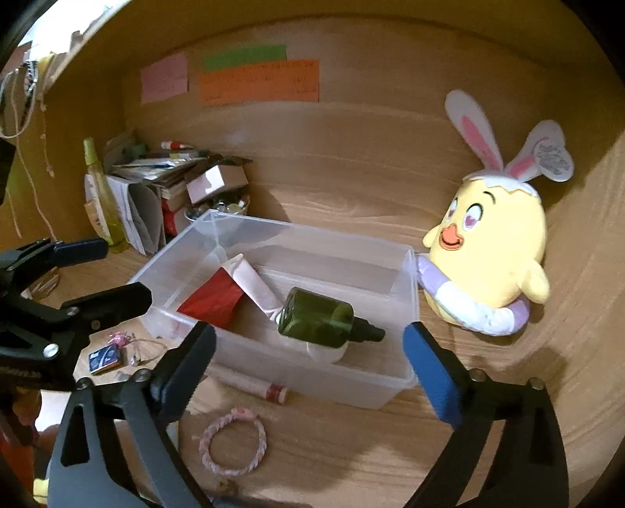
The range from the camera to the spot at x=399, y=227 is 348 mm.
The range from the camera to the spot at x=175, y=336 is 205 mm.
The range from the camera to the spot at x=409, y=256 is 242 mm.
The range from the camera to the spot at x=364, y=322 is 202 mm.
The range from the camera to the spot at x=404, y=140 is 273 mm.
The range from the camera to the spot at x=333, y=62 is 237 mm.
